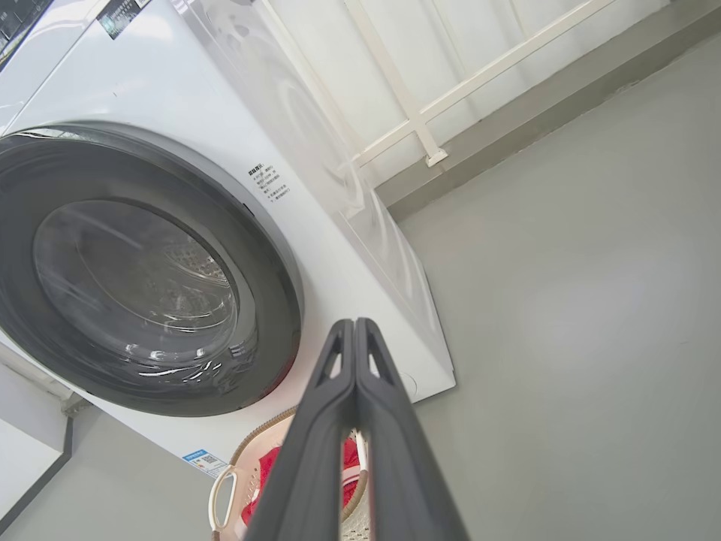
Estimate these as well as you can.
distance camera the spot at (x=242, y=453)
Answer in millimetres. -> 668 mm
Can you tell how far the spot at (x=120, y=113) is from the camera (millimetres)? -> 425 mm
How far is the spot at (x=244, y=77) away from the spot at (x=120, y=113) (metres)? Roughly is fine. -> 0.15 m
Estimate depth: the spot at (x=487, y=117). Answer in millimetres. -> 1436 mm
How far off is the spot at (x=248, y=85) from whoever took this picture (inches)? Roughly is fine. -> 18 in
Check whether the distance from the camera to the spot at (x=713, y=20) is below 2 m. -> Yes
